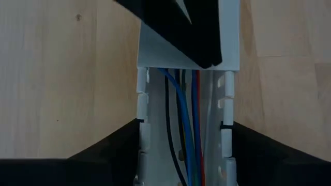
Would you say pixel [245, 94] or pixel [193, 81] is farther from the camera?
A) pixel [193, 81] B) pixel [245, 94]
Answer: B)
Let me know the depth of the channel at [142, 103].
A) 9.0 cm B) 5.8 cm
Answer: A)
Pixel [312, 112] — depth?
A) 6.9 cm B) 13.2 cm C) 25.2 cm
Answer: B)
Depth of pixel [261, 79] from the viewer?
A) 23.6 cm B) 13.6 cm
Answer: B)
